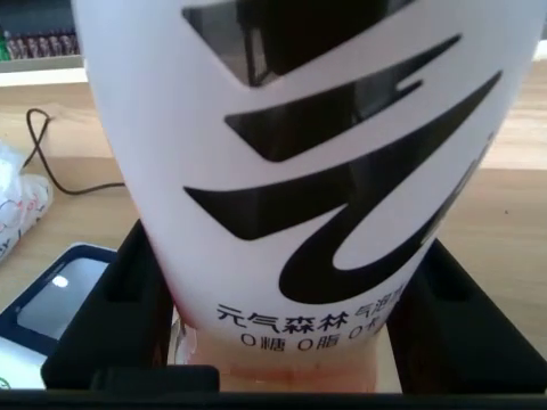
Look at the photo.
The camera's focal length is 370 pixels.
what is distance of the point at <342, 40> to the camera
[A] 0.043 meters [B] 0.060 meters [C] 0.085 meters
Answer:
A
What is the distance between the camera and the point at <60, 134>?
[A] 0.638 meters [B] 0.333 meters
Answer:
A
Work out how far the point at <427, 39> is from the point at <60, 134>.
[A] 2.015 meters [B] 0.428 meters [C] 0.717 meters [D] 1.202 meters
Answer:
C
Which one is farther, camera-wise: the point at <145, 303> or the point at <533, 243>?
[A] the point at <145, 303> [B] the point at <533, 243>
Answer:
B
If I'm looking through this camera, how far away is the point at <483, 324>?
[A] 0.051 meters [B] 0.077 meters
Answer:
B
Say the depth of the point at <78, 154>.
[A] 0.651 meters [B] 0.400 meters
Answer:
A
